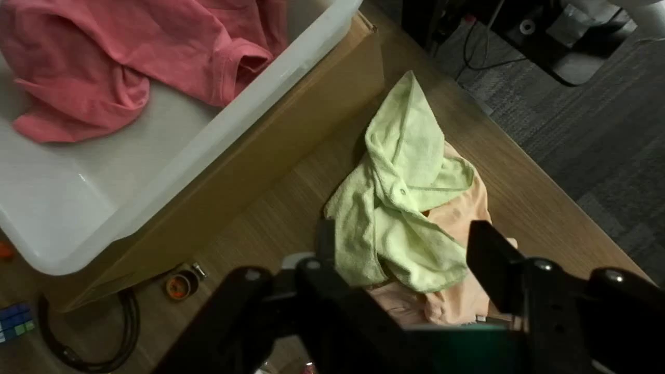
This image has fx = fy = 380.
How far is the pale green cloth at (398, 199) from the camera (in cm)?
59.0
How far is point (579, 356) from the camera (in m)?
0.075
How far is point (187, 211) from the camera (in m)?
0.422
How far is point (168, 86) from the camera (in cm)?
39.3
